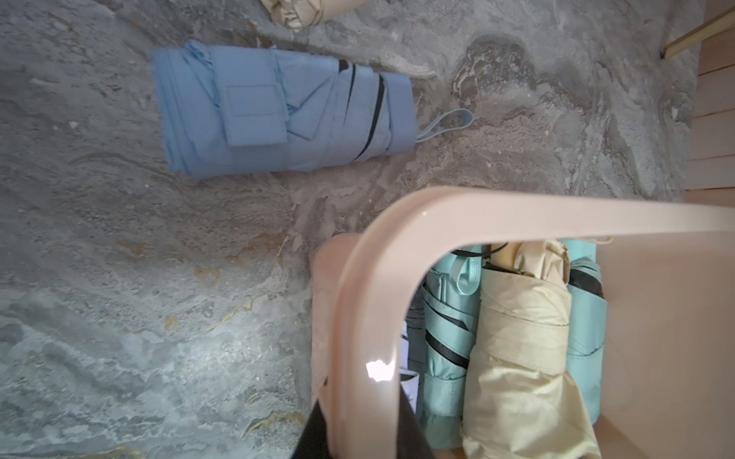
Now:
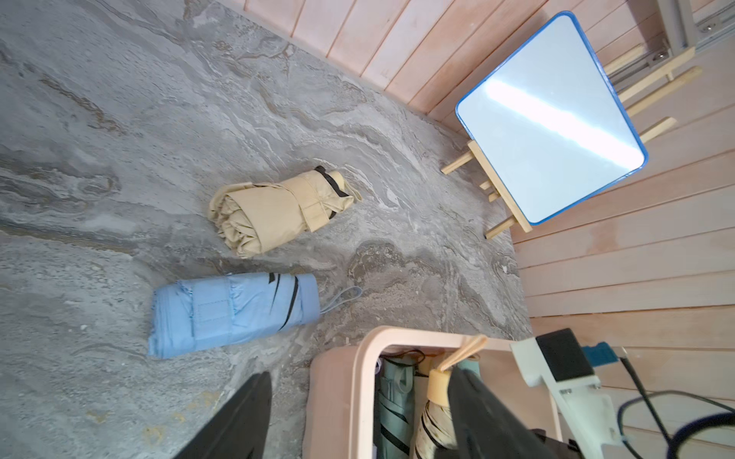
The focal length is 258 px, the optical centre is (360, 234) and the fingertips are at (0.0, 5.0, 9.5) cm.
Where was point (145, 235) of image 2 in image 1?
out of view
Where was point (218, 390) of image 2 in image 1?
[280, 234]
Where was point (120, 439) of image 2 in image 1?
[168, 278]
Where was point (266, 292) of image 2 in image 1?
[337, 83]
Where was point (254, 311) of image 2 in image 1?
[321, 113]
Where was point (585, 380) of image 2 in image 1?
out of view
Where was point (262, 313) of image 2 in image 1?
[333, 119]
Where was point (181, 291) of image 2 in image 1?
[192, 57]
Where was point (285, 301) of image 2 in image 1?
[366, 107]
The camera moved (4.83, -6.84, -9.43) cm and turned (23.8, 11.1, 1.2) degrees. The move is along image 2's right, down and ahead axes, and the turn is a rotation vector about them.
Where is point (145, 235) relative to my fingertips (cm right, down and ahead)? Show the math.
Same point in image 1: out of view, so can't triangulate
Estimated depth ≈ 24.7 cm
Right of the camera ≈ -20.7 cm
Down from the camera ≈ 0.0 cm
Offset = (right, down, depth) − fingertips = (-20.7, 0.0, 24.7) − (0.0, 5.0, 9.5) = (-20.7, -5.0, 15.2) cm
Between the fingers? no
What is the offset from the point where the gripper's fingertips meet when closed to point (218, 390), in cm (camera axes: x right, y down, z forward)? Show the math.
Same point in image 1: (280, 234)
Lens distortion: small, but non-square pixels can throw off triangulation
Estimated depth ≈ 24.6 cm
Right of the camera ≈ -13.6 cm
Down from the camera ≈ 13.9 cm
Offset = (right, down, depth) − fingertips = (-13.6, 13.9, 24.6) − (0.0, 5.0, 9.5) = (-13.6, 8.9, 15.1) cm
Between the fingers? no
